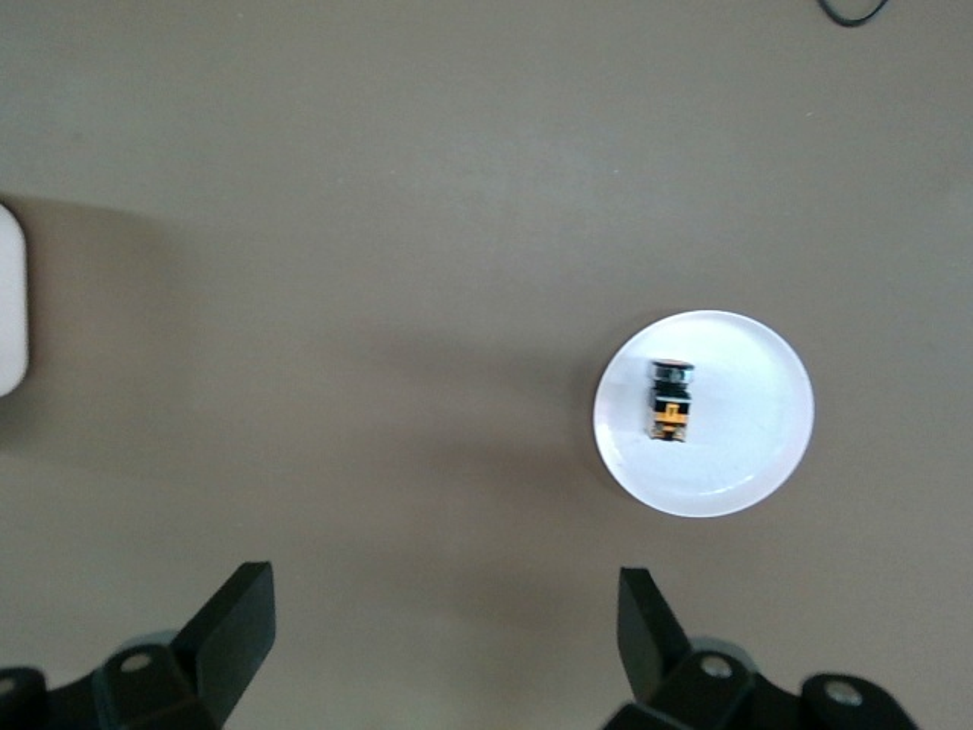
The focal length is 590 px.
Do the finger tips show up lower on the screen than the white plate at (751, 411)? Yes.
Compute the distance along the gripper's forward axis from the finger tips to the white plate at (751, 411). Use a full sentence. For the fingertips to be even with the white plate at (751, 411), the arm must advance 34.8 centimeters.
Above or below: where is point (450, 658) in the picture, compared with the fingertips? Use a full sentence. Point (450, 658) appears below the fingertips in the picture.
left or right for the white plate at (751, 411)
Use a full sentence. Compared with the jaws, the white plate at (751, 411) is off to the right.
